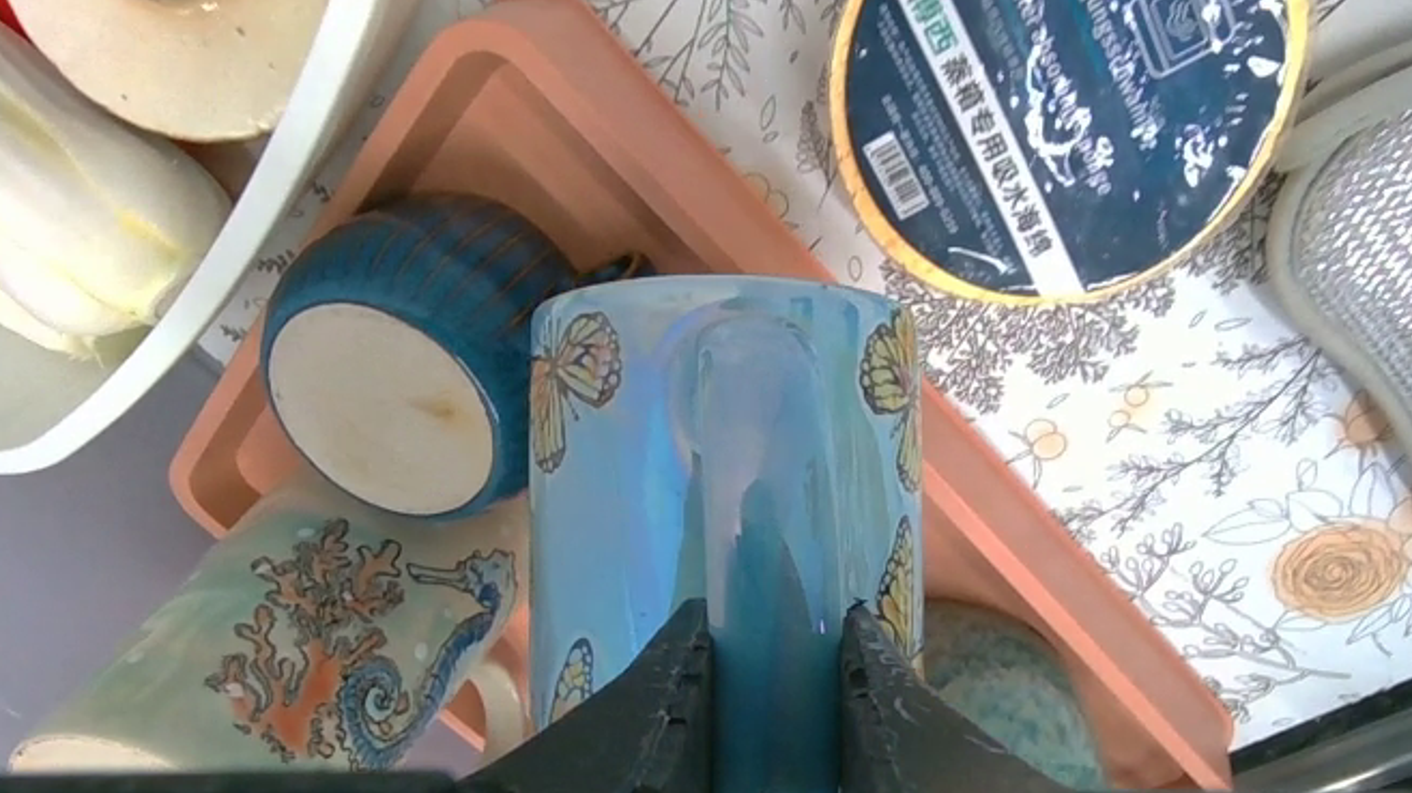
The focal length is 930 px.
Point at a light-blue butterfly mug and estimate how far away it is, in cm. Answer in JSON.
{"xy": [725, 383], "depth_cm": 14.9}
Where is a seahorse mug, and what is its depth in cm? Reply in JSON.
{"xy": [293, 669], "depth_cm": 23.5}
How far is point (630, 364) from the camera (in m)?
0.160
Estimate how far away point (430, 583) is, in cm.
27.6
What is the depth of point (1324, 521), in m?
0.290
